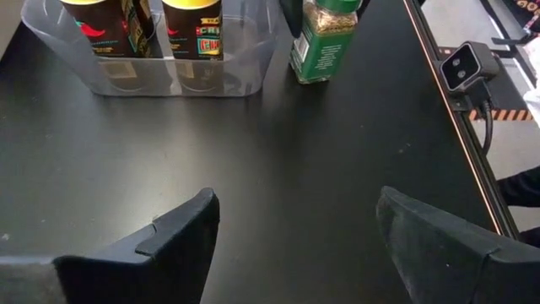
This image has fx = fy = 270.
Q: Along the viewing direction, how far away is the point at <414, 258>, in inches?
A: 3.2 in
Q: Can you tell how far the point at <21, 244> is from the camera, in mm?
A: 206 mm
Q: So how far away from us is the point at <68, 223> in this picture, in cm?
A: 21.7 cm
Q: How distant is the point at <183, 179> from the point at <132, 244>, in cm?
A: 19.0 cm
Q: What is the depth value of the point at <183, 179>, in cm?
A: 24.6 cm
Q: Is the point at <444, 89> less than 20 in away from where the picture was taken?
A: Yes
